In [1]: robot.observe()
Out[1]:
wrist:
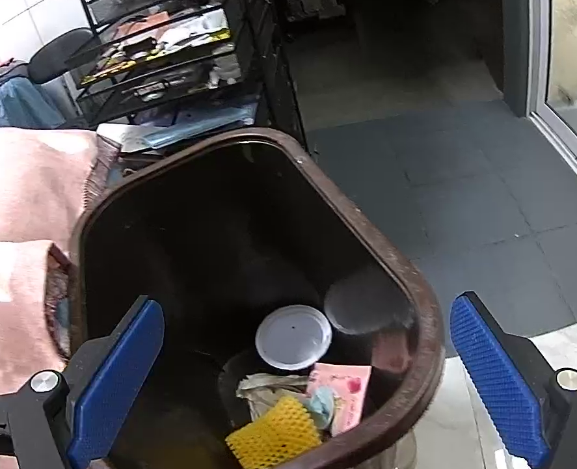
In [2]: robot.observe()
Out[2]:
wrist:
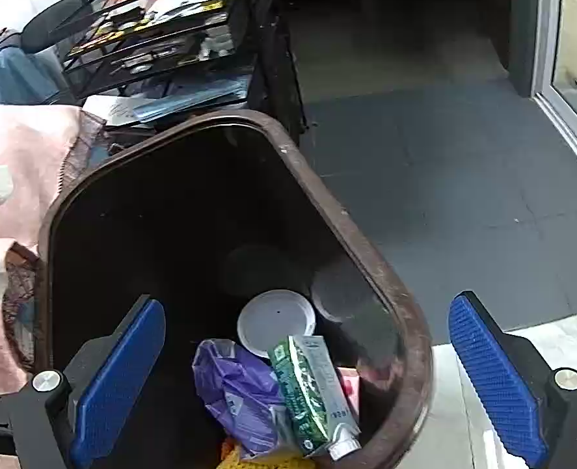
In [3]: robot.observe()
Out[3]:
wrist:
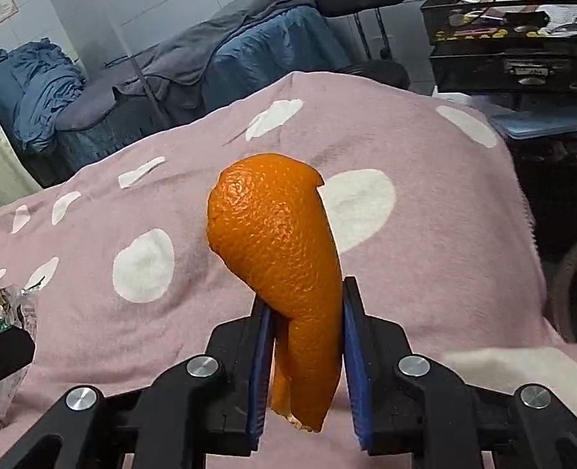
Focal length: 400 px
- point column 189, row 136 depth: 48.6 cm
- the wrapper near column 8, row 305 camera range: 14.8 cm
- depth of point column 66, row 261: 41.5 cm
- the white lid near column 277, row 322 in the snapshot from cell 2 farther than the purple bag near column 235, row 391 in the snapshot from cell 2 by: 8.9 cm
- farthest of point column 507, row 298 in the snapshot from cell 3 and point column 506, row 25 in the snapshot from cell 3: point column 506, row 25 in the snapshot from cell 3
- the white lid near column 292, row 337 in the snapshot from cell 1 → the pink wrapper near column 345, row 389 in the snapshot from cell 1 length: 11.8 cm
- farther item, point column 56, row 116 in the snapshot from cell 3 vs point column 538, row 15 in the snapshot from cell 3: point column 56, row 116 in the snapshot from cell 3
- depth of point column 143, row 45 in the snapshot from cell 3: 203.2 cm
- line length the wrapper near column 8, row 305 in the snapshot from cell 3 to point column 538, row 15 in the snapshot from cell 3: 62.8 cm
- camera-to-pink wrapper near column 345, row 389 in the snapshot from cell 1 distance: 38.4 cm
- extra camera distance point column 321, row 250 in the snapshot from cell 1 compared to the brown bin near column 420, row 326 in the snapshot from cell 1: 16.4 cm
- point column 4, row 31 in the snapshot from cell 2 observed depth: 101.3 cm
